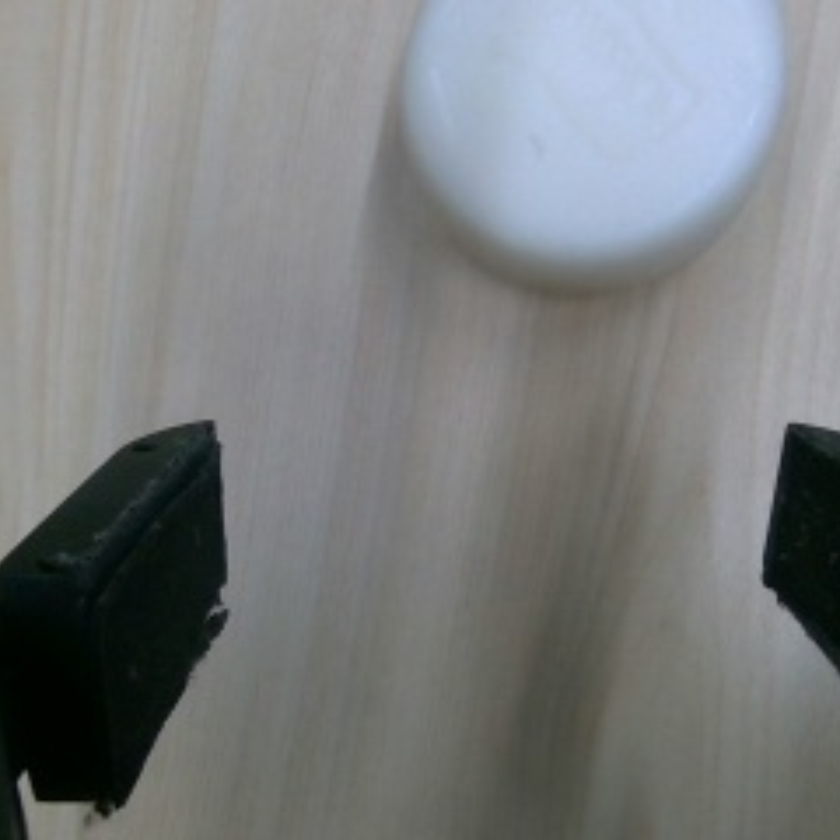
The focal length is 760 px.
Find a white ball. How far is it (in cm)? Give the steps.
Position in the image: (593, 110)
Edges: (407, 145), (768, 145)
Apparent span = 768 − 407 = 361 px
Physical span ≈ 5.9 cm
Depth = focal length × physical span ÷ apparent span = 760 × 5.9 ÷ 361 = 12.4 cm
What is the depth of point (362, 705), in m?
0.172
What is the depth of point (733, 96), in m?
0.120
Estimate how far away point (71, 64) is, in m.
0.178
